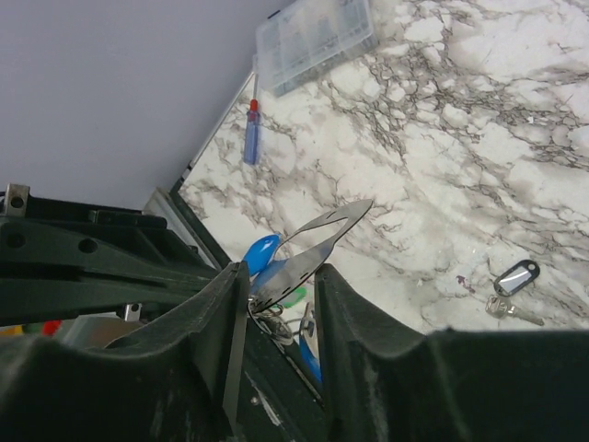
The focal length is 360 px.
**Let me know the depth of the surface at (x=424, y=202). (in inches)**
17.7

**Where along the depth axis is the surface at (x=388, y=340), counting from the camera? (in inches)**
2.7

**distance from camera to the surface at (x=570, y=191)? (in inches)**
14.5

